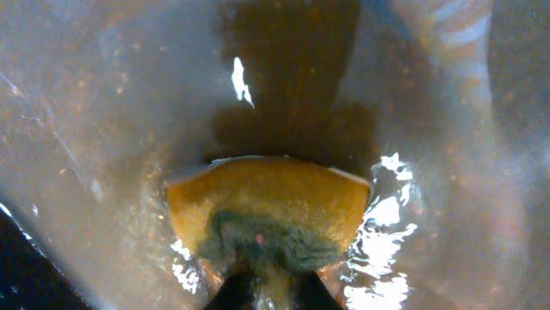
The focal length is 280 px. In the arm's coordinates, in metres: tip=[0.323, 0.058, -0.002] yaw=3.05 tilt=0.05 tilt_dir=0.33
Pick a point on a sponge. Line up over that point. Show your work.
Sponge: at (266, 207)
Where the gripper would land: (271, 256)
Offset right in the image ≈ 0.000 m
Offset up in the image ≈ 0.027 m
Image right, in the arm's axes = (cos(yaw), sin(yaw)) = (cos(3.05), sin(3.05)) = (-0.996, 0.091)
Image up, in the arm's axes = (-sin(yaw), cos(yaw)) = (-0.091, -0.996)
Move = offset right × image right + offset up × image up = 0.000 × (-0.996, 0.091) + 0.027 × (-0.091, -0.996) = (-0.002, -0.027) m
Target = tip + move = (0.323, 0.058) + (-0.002, -0.027) = (0.321, 0.031) m
Length of the move = √((-0.002)² + (-0.027)²) = 0.027 m
Already lined up (within 0.02 m)? 0.027 ≥ 0.02, so no
